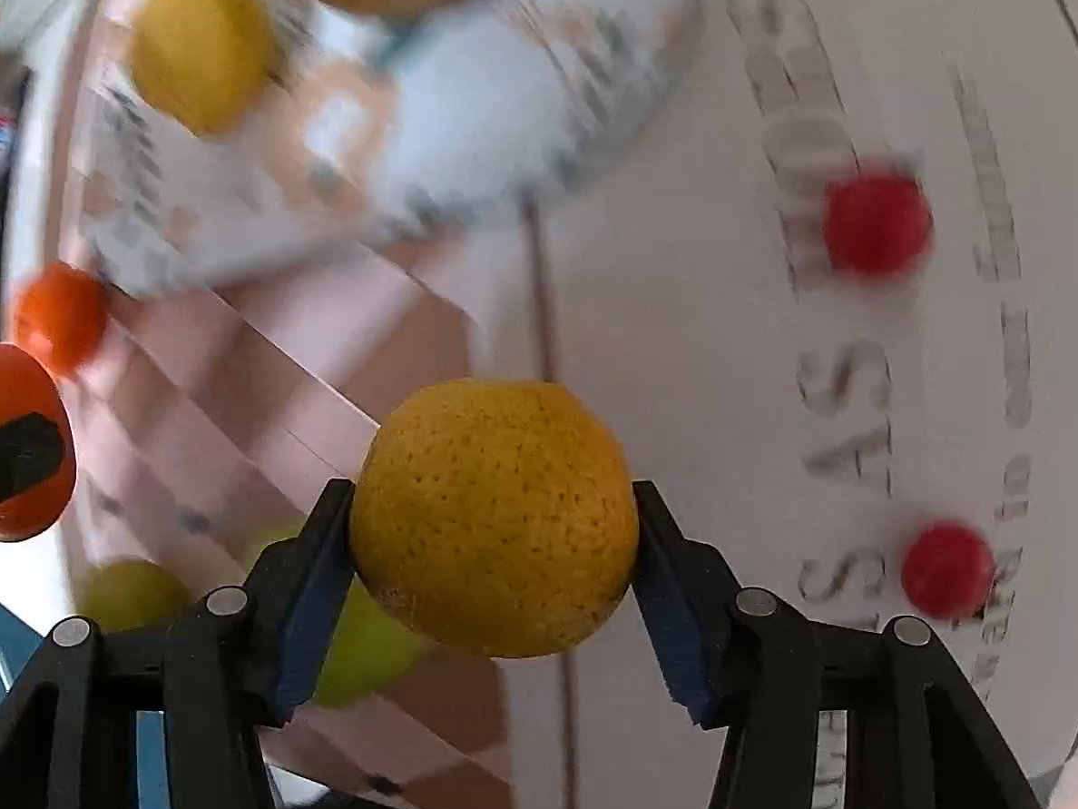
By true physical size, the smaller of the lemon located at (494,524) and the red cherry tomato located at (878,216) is the red cherry tomato.
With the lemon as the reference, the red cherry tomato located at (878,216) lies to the right in the picture.
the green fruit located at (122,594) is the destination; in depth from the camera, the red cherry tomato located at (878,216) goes farther
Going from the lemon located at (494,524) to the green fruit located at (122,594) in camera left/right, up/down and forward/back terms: 15.9 cm left, 7.9 cm down and 10.4 cm forward.
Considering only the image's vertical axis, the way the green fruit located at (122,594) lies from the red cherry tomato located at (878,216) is down.
